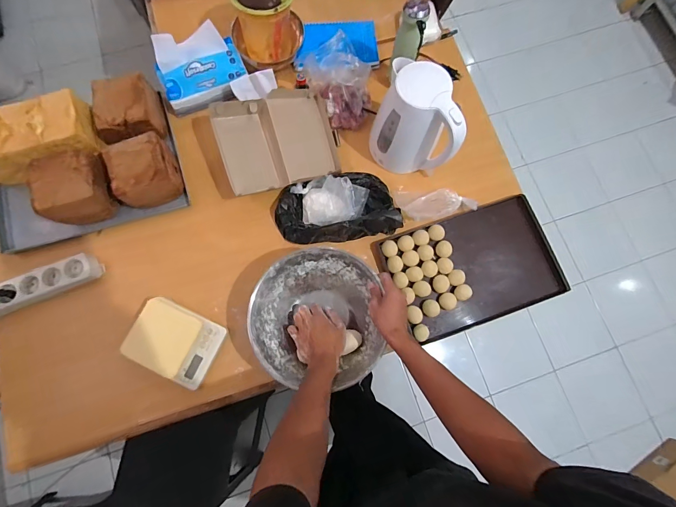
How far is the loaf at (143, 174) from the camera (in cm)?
71.4
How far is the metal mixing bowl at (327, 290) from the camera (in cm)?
67.3
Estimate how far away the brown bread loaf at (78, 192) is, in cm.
69.8
